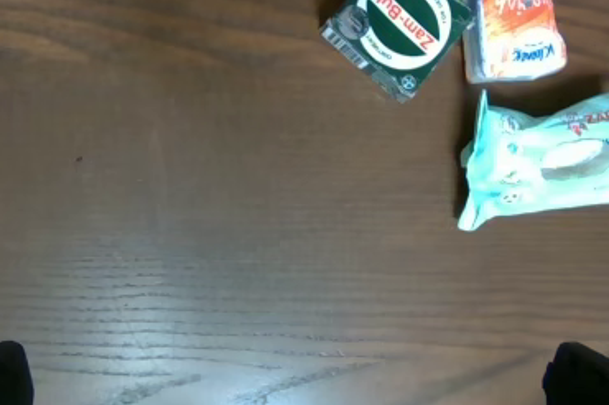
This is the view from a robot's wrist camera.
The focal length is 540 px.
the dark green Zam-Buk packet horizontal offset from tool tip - 0.07 m right
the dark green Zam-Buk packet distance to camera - 0.30 m
